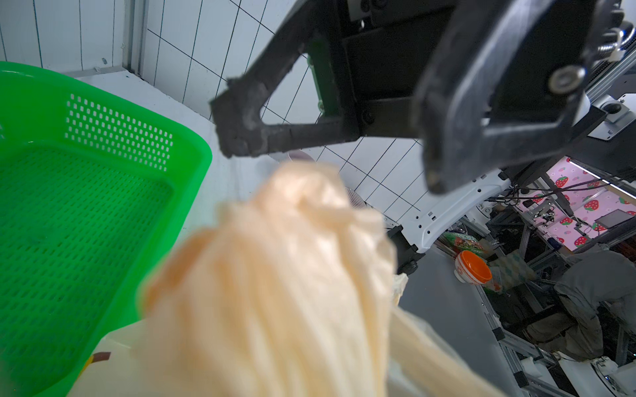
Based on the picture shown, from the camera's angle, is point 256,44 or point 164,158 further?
point 256,44

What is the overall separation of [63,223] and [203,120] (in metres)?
0.383

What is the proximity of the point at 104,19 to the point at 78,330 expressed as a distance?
0.596 meters

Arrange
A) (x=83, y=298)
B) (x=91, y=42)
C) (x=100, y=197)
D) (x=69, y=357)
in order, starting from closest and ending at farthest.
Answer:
(x=69, y=357)
(x=83, y=298)
(x=100, y=197)
(x=91, y=42)

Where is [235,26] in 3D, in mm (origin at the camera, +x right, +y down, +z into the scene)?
(-232, -400, 548)

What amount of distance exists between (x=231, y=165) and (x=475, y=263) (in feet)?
2.691

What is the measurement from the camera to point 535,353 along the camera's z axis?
0.719m

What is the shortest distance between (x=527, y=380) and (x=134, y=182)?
100.5cm

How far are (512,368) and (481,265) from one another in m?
0.272

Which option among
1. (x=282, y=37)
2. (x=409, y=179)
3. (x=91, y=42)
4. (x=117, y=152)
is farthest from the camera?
(x=409, y=179)

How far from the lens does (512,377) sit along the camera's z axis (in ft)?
1.915

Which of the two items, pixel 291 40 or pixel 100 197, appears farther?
pixel 100 197

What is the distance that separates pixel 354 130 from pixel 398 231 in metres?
0.369

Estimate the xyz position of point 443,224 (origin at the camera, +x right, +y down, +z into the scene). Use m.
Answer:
(0.207, 0.043, 0.407)

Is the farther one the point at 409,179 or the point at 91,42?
the point at 409,179

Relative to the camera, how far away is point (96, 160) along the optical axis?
0.354m

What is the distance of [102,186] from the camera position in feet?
1.096

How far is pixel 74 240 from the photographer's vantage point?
277 mm

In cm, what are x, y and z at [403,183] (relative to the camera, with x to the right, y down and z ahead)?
(24.4, -4.9, 73.1)

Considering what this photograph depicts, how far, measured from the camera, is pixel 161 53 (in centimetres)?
59.0

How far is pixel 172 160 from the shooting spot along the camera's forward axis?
0.386 m

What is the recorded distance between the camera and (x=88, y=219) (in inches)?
11.76

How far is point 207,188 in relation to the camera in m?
0.448
